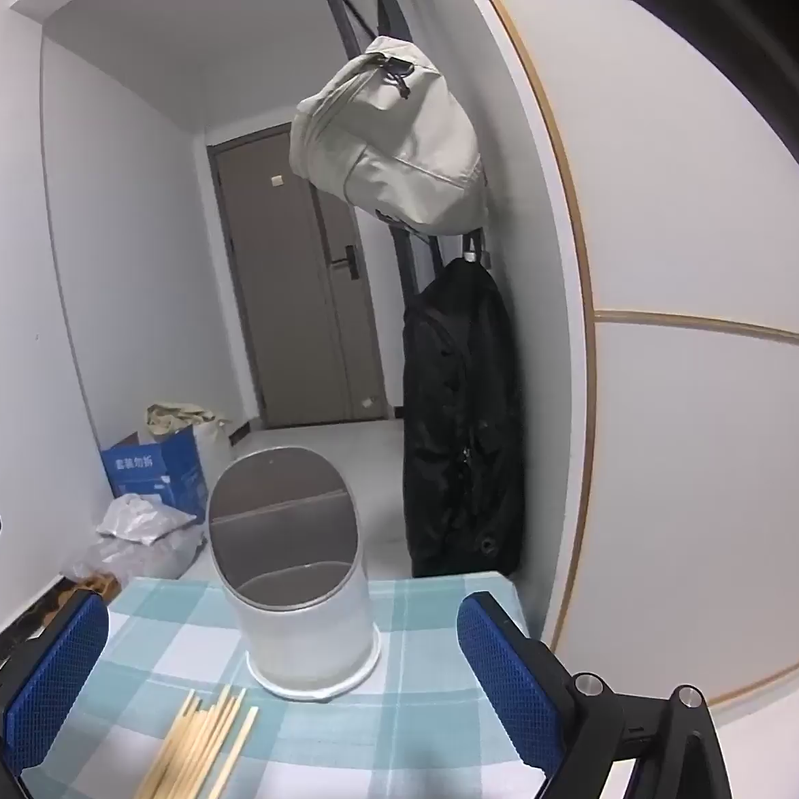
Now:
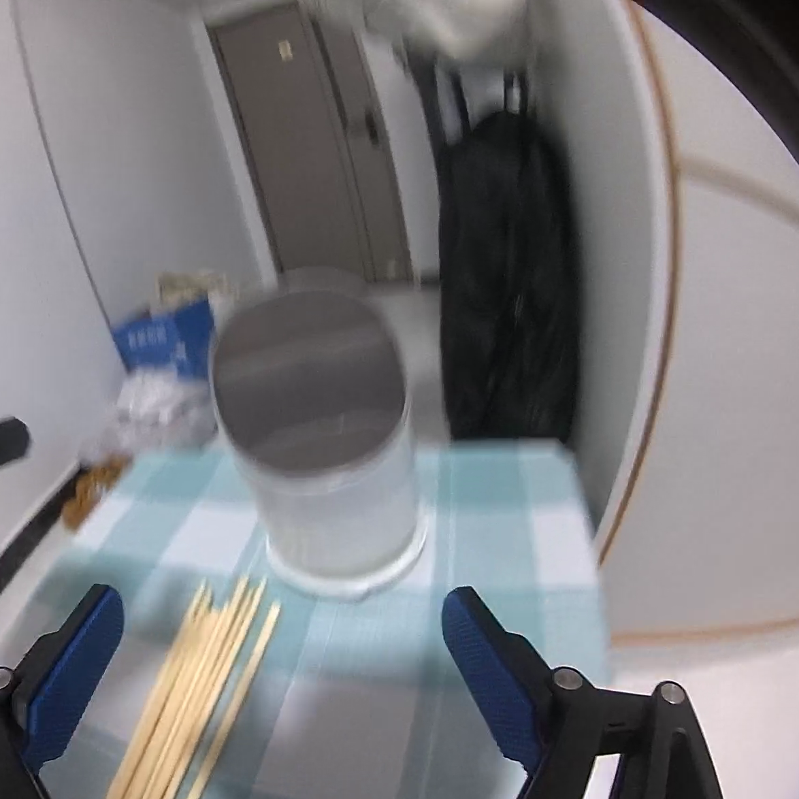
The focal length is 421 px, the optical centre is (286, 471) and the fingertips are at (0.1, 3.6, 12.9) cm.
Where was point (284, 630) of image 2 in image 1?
[261, 727]
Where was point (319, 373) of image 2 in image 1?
[293, 523]
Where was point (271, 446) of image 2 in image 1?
[254, 582]
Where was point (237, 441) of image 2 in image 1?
[228, 581]
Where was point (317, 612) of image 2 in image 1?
[288, 713]
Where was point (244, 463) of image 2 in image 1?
[233, 593]
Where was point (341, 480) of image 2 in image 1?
[308, 607]
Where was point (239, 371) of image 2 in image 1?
[229, 517]
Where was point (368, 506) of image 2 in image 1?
[332, 626]
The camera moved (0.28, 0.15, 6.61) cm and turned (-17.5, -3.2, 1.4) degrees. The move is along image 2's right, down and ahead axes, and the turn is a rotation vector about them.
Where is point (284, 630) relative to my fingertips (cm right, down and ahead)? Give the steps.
In image 1: (261, 727)
Lens distortion: too large to triangulate
Estimated depth ~ 25.0 cm
Right of the camera ~ -0.1 cm
Down from the camera ~ 9.9 cm
Offset = (right, down, depth) - fingertips = (-0.1, 9.9, 25.0) - (0.1, 3.6, 12.9) = (-0.2, 6.3, 12.1) cm
Would closing now pinch that exact spot? no
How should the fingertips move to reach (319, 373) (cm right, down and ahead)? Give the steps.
In image 1: (293, 523)
Lens distortion: too large to triangulate
Estimated depth ~ 23.6 cm
Right of the camera = (x - centre x) * depth / focal length = (319 - 286) * 23.6 / 421 = 1.8 cm
Down from the camera = (y - centre y) * depth / focal length = (373 - 471) * 23.6 / 421 = -5.5 cm
Offset = (right, down, depth) - fingertips = (1.8, -5.5, 23.6) - (0.1, 3.6, 12.9) = (1.7, -9.1, 10.7) cm
Would closing now pinch that exact spot? no
